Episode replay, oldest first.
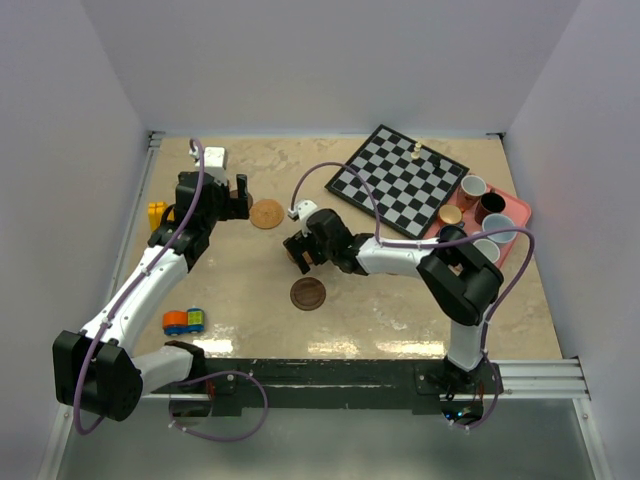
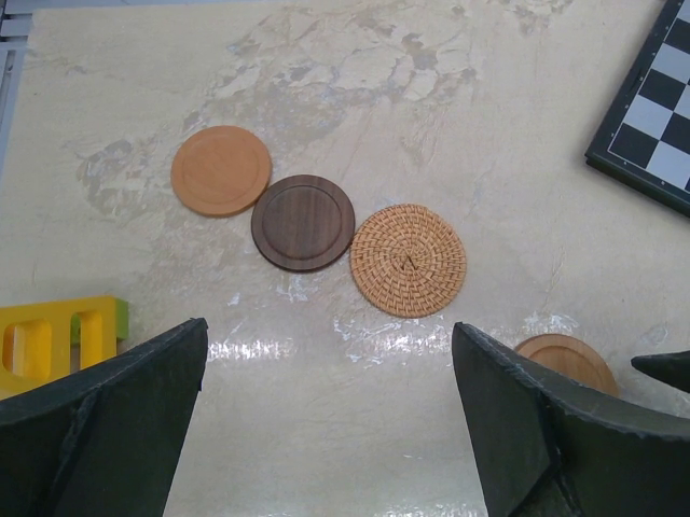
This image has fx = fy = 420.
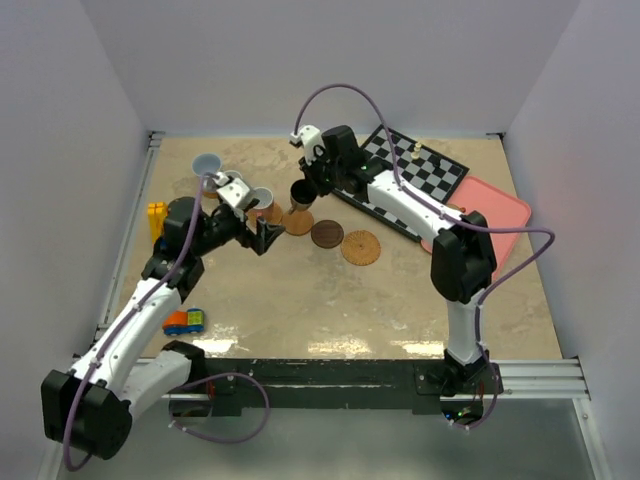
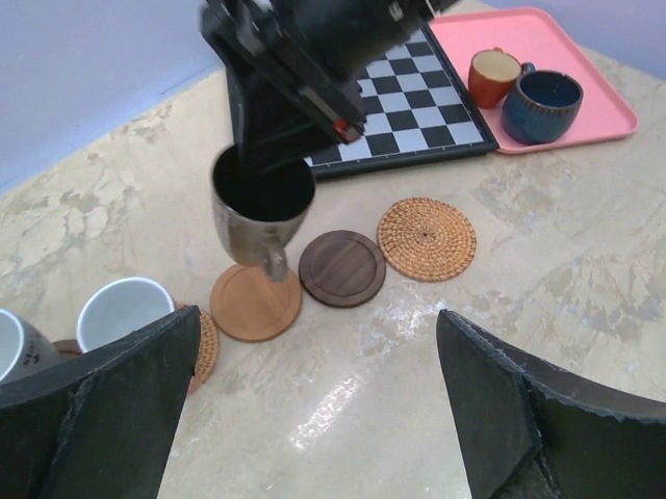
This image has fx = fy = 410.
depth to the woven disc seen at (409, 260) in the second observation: 35.5 cm
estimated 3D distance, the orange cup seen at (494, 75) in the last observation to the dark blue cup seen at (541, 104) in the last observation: 7.1 cm
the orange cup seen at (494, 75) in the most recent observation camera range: 50.5 cm
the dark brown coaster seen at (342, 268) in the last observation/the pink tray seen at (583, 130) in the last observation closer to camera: The dark brown coaster
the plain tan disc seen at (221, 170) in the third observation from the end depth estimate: 37.6 cm
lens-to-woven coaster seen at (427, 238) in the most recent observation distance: 44.0 cm
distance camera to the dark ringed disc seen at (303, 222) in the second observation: 36.3 cm
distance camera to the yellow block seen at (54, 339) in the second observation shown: 24.9 cm
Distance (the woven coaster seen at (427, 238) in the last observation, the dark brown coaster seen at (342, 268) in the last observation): 9.9 cm
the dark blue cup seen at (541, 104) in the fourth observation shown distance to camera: 51.0 cm
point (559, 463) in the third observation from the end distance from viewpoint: 7.5 cm
